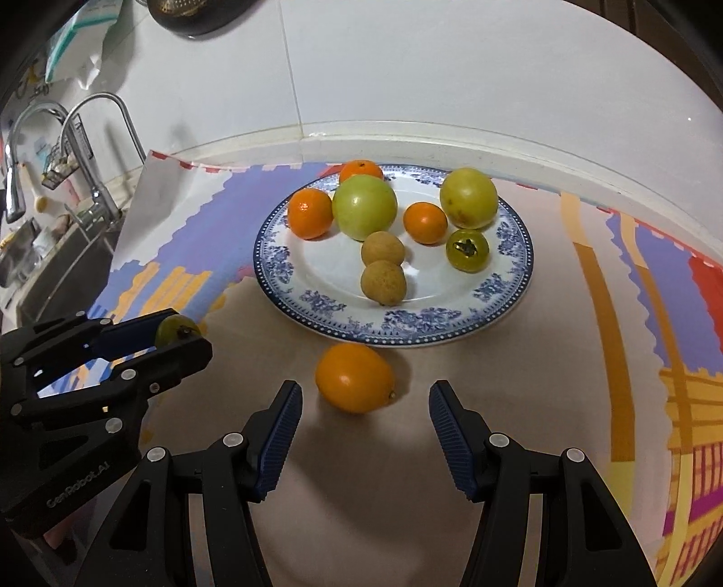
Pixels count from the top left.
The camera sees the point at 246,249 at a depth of 22.6 centimeters.
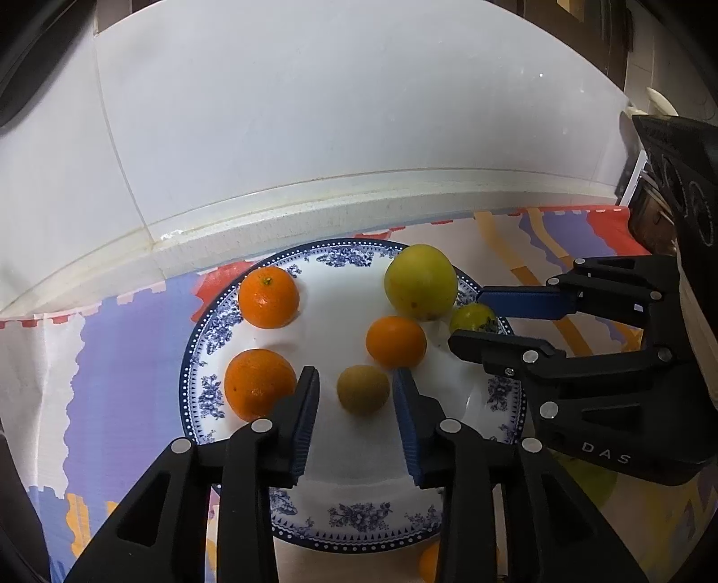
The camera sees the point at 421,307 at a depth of 16.4 centimeters.
